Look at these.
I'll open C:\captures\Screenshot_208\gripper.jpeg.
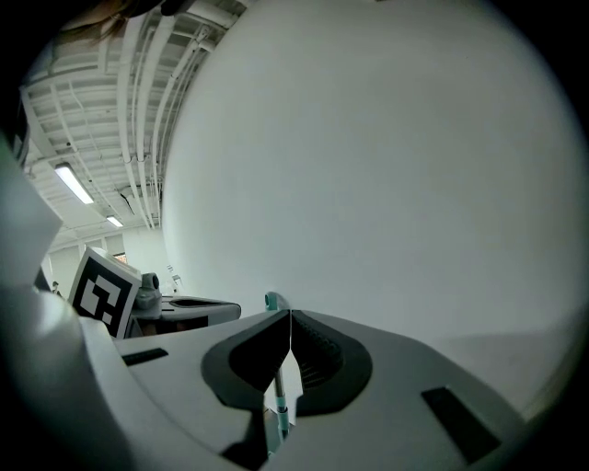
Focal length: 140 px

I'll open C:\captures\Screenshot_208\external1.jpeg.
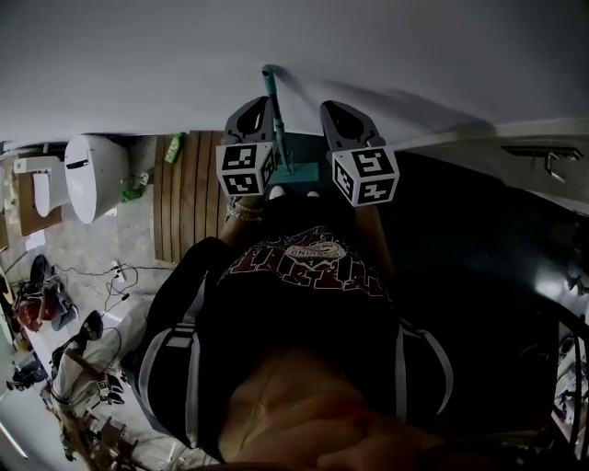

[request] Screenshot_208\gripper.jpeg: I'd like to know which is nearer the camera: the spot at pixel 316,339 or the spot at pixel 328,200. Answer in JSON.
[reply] {"estimate": "spot at pixel 316,339"}
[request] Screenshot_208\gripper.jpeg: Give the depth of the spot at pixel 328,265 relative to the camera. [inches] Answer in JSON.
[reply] {"estimate_in": 7.1}
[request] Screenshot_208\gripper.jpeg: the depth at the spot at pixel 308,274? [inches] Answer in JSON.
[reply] {"estimate_in": 8.0}
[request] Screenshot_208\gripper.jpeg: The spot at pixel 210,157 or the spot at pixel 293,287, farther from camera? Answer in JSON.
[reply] {"estimate": "spot at pixel 210,157"}
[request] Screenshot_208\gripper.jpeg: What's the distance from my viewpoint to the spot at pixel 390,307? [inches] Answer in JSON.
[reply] {"estimate_in": 5.4}
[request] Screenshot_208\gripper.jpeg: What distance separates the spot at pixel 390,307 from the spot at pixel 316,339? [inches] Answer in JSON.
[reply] {"estimate_in": 5.1}
